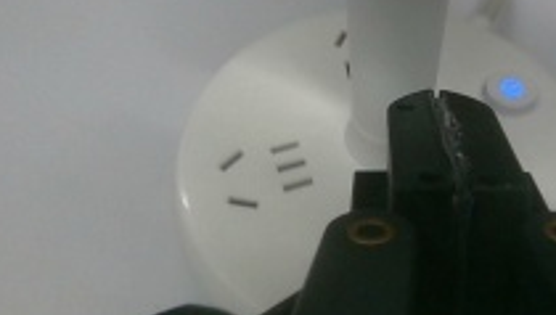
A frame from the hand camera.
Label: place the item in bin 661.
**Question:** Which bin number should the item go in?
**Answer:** Bin 661

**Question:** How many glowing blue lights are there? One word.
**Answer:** One

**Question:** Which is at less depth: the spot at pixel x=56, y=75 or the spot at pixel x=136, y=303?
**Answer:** Going with the spot at pixel x=136, y=303.

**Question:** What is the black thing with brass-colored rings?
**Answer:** A robot gripper

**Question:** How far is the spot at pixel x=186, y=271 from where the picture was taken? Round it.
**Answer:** Approximately 17 centimetres.

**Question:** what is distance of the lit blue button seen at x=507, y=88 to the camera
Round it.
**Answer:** Looks like 16 centimetres.

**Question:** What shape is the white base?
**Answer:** The white base is round.

